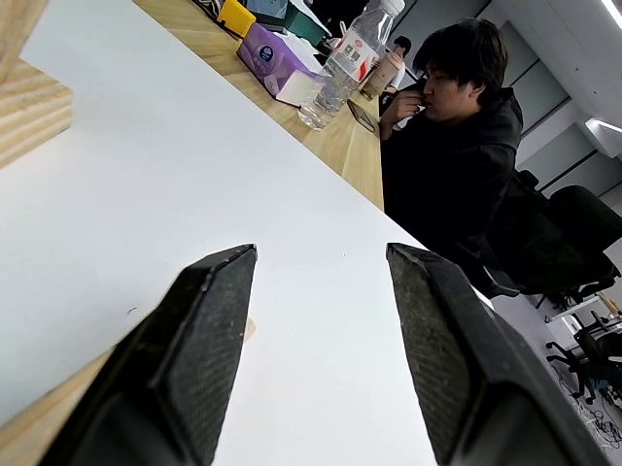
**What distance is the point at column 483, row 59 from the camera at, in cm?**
about 78.7 cm

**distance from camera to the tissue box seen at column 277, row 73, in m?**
about 0.490 m

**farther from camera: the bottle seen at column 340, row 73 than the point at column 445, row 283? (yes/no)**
yes

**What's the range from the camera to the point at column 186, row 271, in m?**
about 0.072 m

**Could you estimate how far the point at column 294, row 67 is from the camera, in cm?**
about 48.2 cm

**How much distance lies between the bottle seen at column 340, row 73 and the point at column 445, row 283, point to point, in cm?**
about 48.4 cm

